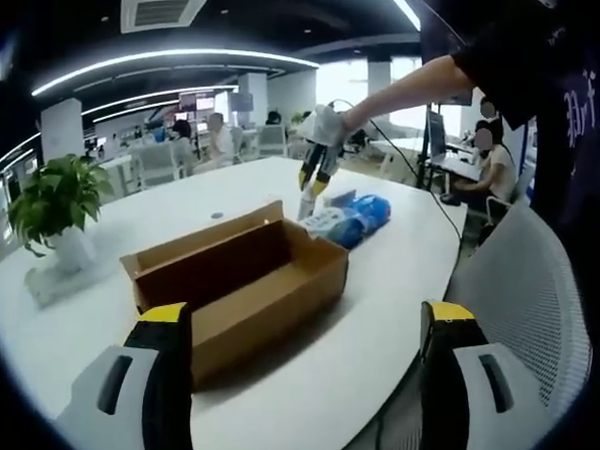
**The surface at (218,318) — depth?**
0.29 m

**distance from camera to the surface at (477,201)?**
1.37 m

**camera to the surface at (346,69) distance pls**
4.42 m

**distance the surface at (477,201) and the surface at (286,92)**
6.20 m

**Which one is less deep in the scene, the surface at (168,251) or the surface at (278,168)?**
The surface at (168,251)

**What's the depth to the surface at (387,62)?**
3.72 m

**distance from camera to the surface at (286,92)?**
5.72 m

